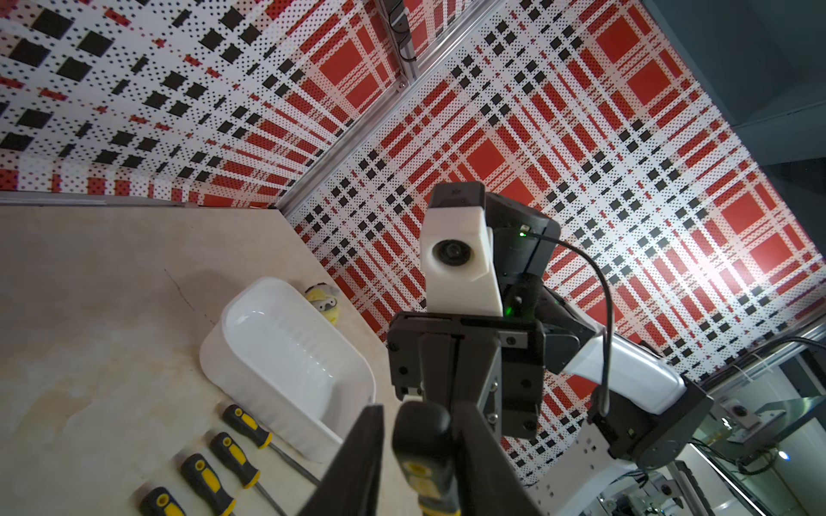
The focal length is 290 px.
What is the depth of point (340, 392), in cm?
49.5
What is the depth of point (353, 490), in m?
0.061
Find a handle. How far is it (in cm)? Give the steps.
Position in the image: (225, 446)
Edge pixels: (215, 436), (255, 483)
Span in the image = √((255 - 215)² + (483 - 436)²) = 62 px
Physical span ≈ 6.2 cm
Distance = focal length × physical span / span in the image = 290 × 6.2 / 62 = 29.0 cm
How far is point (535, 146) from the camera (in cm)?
72.6
